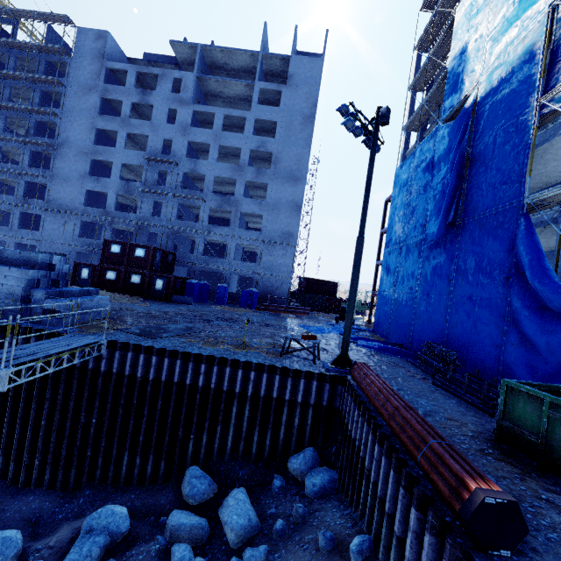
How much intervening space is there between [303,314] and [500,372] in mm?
22706

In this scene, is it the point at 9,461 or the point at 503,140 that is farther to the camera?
the point at 503,140

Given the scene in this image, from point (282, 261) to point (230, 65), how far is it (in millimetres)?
28425

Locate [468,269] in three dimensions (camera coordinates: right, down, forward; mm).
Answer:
(9395, -547, 14016)

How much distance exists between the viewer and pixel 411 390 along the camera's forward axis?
1063 centimetres

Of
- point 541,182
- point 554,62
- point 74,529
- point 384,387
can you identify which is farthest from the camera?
point 541,182

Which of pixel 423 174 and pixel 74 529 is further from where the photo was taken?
pixel 423 174

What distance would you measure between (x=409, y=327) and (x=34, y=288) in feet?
69.0

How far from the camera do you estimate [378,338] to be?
2319 cm

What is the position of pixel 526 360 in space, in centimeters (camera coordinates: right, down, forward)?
(868, 283, 991)

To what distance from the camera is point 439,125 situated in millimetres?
19438

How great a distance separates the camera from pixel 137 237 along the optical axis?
3553cm

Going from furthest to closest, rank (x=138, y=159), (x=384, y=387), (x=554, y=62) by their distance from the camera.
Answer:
(x=138, y=159)
(x=554, y=62)
(x=384, y=387)

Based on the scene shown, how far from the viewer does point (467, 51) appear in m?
17.2

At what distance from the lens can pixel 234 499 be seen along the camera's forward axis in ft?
29.2

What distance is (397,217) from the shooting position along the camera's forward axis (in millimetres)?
24875

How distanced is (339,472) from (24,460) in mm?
12459

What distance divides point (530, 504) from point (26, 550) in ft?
45.4

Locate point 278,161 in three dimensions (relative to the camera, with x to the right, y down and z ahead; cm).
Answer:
(-28, -1499, 3541)

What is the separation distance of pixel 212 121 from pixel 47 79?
20.2m

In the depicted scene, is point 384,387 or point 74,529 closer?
point 384,387

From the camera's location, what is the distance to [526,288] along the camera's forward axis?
10500 mm

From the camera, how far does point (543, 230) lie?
13.0 metres
